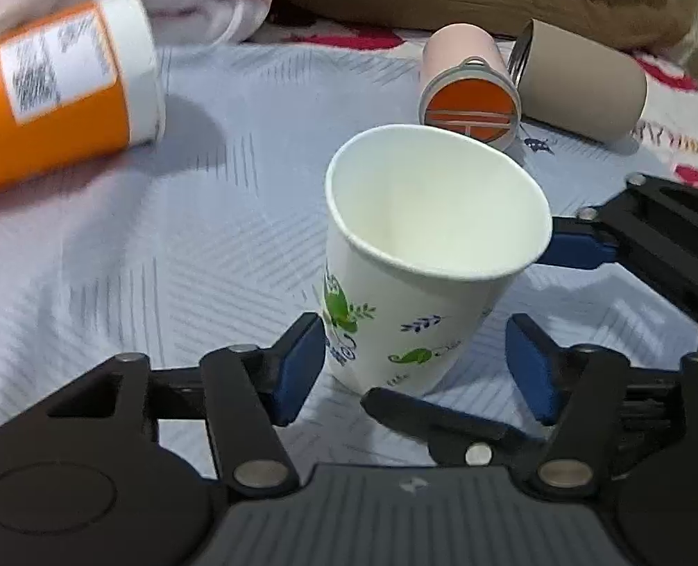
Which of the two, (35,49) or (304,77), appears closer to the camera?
(35,49)

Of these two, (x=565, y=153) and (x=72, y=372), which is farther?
(x=565, y=153)

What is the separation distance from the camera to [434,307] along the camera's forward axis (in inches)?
5.22

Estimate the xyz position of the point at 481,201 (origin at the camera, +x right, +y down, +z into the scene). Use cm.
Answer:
(4.3, -2.6, 16.2)

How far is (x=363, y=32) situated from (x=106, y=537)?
1.711 feet

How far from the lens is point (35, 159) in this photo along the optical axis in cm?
19.8

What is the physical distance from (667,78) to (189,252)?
2.360 ft

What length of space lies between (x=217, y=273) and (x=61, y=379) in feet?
0.264

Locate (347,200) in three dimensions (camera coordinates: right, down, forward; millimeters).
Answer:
(0, -24, 150)

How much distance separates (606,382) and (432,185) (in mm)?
98

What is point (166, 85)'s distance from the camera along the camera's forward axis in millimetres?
295

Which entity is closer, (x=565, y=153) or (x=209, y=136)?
(x=209, y=136)

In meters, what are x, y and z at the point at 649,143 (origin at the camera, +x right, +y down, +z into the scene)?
(0.313, -0.139, 0.461)

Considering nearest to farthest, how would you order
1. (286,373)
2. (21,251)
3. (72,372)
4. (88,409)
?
1. (88,409)
2. (286,373)
3. (72,372)
4. (21,251)

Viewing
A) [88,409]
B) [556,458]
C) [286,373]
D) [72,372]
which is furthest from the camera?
[72,372]

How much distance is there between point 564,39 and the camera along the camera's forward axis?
32.7 cm

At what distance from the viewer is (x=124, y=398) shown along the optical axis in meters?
0.086

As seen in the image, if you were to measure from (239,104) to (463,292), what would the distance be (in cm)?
23.0

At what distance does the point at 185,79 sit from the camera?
303 millimetres

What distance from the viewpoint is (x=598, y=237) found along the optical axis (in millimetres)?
168

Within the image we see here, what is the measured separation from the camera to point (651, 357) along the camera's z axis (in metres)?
0.223

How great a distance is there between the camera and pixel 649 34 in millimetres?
595

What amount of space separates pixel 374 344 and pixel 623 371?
0.264 feet
